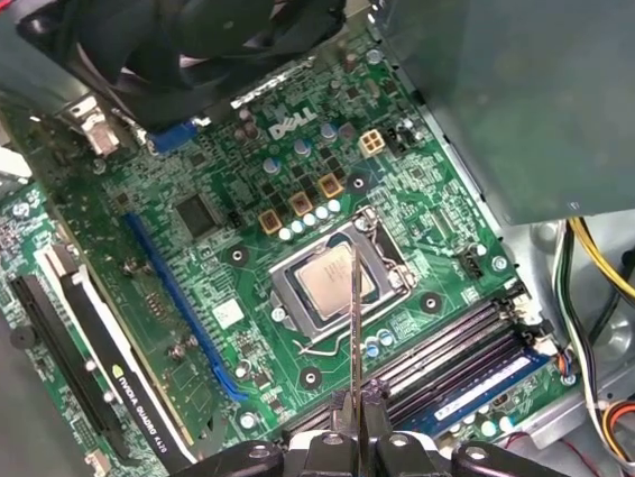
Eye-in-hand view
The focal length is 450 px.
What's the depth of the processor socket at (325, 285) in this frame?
Somewhere near 23.1 cm.
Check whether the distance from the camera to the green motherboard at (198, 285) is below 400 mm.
yes
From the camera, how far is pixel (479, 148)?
The camera is 22.5 cm from pixel (479, 148).
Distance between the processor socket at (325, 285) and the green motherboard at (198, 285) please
About 6.7 cm apart.
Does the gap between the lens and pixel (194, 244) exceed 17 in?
no
